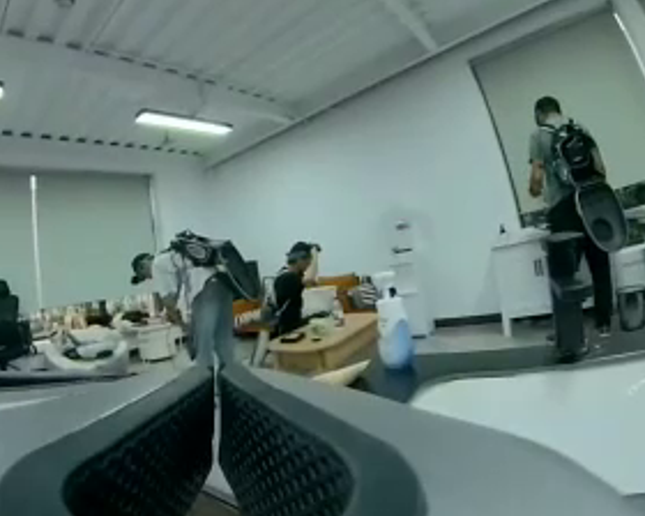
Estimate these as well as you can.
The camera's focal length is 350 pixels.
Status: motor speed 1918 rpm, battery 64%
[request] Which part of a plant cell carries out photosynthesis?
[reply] The chloroplast
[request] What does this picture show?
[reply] A wide-angle view of a bright indoor room where several people are busy around tables and counters, with a gripper's textured fingers in the foreground.
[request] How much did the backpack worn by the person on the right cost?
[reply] Can't tell from the photo
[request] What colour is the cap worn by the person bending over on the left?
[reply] Black
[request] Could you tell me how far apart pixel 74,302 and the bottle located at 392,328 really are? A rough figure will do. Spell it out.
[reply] Four hundred thirty centimetres
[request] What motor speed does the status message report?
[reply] The motor speed is 1918 rpm.
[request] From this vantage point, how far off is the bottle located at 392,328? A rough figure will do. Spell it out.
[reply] Sixty-three centimetres
